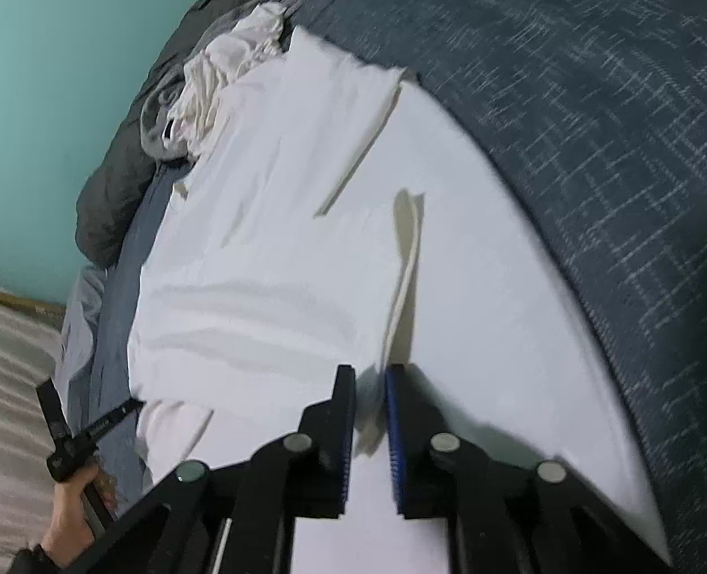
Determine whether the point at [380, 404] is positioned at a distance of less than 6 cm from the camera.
no
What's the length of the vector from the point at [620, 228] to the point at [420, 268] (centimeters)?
6.8
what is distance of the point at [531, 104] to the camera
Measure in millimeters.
103
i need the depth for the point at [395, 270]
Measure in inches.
5.0
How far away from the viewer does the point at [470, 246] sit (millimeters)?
106
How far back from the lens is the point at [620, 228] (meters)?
0.071
